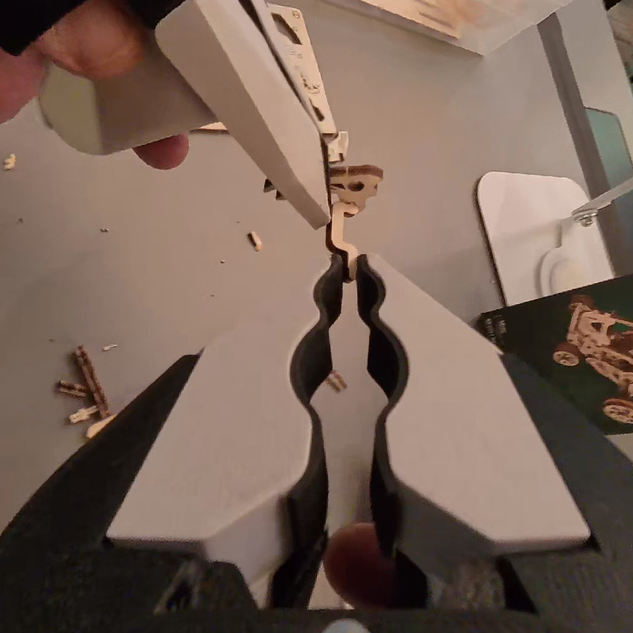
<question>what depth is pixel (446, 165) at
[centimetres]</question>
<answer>38.3 cm</answer>
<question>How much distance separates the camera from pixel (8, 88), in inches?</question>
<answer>5.3 in</answer>
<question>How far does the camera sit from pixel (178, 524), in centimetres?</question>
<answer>6.7 cm</answer>
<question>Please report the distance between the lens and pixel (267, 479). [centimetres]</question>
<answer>7.2 cm</answer>
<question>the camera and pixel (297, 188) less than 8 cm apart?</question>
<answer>No</answer>
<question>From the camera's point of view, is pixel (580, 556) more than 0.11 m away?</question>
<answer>No</answer>
